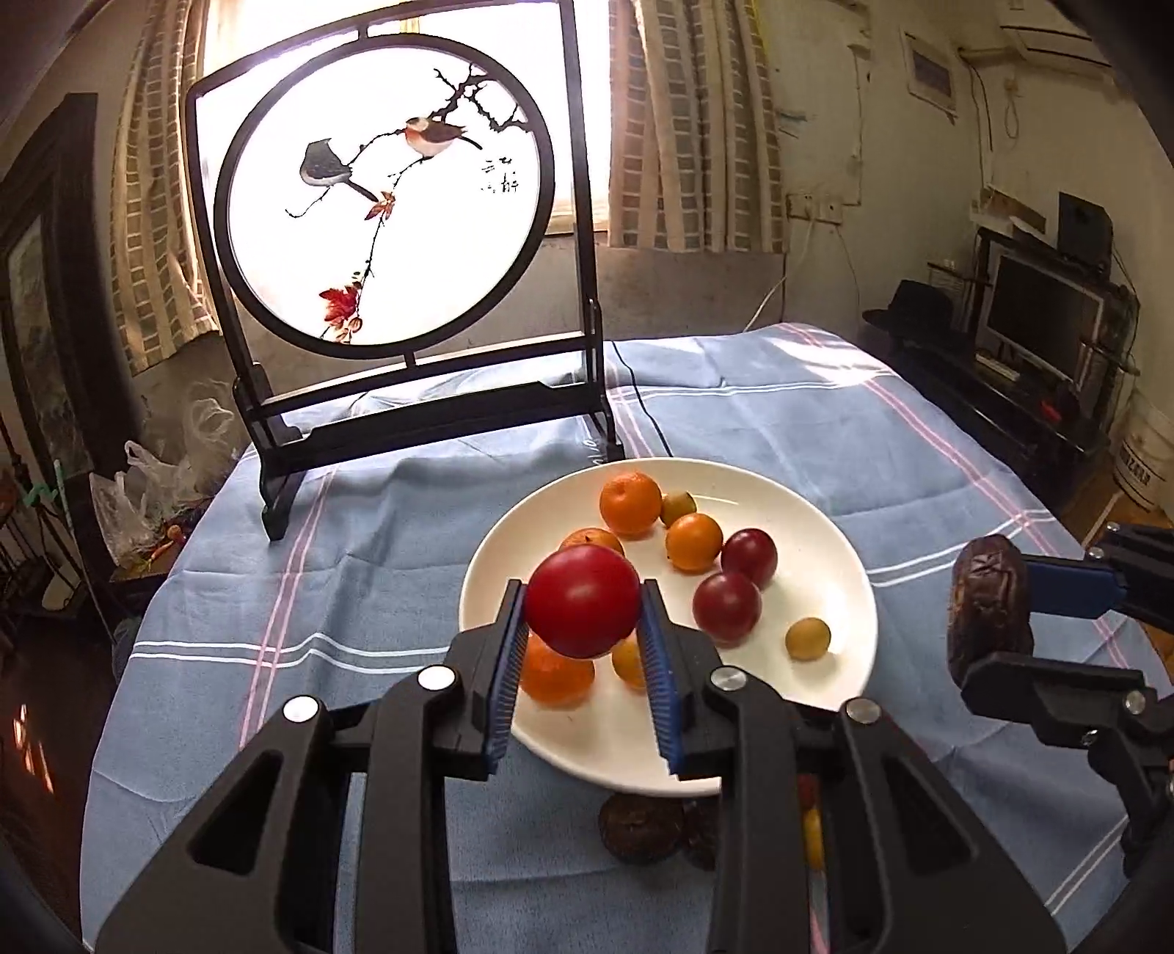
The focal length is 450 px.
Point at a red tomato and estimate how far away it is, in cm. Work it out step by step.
Location: (580, 604)
Endpoints: (543, 640), (625, 558)
Span in the image = √((625 - 543)² + (640 - 558)²) = 116 px
Real span ≈ 2.9 cm
Distance = focal length · real span / span in the image = 450 · 2.9 / 116 = 11.2 cm
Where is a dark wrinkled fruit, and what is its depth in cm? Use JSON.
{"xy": [637, 826], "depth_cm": 15.8}
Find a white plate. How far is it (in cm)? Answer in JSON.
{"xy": [605, 743], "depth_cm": 20.3}
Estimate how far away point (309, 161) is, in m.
0.245
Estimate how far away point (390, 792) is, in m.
0.049
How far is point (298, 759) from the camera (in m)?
0.050
